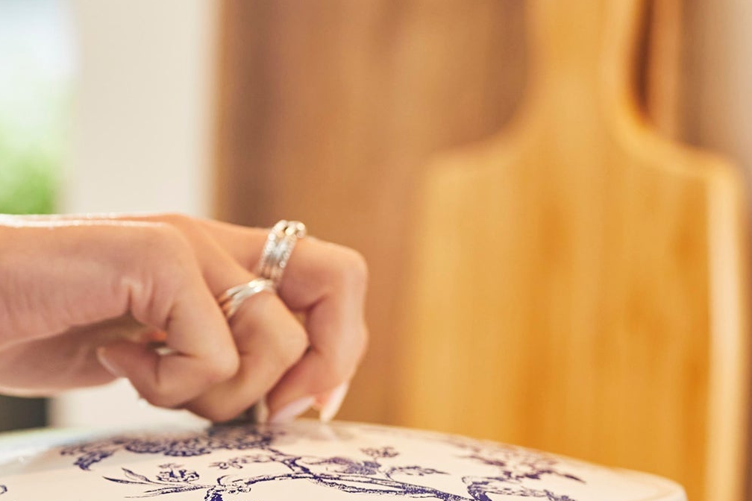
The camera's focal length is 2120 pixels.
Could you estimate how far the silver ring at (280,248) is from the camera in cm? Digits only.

68.5

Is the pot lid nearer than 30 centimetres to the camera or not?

no

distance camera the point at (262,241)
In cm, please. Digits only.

69.8

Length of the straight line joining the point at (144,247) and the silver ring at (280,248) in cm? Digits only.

6.5

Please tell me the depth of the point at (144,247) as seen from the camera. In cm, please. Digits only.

63.6

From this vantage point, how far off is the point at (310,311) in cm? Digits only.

69.2

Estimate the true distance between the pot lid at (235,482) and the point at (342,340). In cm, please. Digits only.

13.8

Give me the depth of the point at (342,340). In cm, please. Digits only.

68.7

